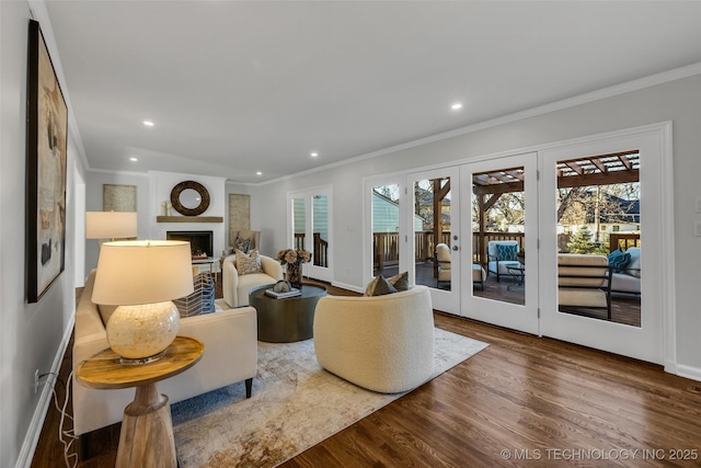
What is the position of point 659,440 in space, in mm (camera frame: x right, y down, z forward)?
(1749, 1164, 1751)

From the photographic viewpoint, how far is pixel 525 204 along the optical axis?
11.2 ft

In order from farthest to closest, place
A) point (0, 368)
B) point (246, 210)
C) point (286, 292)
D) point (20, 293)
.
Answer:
point (246, 210) → point (286, 292) → point (20, 293) → point (0, 368)

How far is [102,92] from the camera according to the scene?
285cm

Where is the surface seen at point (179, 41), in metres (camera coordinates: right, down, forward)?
(-1.16, -1.30, 2.10)

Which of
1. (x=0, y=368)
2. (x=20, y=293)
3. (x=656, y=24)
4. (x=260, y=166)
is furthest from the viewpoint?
(x=260, y=166)

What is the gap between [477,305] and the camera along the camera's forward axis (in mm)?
3826

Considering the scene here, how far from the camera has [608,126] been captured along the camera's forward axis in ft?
9.27

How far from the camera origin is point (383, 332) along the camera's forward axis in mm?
2131

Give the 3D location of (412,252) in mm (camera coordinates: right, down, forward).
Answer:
(919, 276, 4598)

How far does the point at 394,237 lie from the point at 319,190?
86.3 inches

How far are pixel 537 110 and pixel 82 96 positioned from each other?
4.51 metres

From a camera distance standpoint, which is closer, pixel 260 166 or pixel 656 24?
pixel 656 24

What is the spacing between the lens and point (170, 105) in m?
3.16

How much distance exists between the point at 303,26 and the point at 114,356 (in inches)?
84.1

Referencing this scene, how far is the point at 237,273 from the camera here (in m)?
4.42

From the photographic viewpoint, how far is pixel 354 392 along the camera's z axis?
7.30ft

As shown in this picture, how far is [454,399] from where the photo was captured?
7.07 feet

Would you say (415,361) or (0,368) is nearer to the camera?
(0,368)

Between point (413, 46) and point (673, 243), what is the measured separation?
261 cm

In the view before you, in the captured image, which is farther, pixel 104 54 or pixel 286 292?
pixel 286 292

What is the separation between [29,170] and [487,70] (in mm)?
3076

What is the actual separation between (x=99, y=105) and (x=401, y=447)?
4030mm
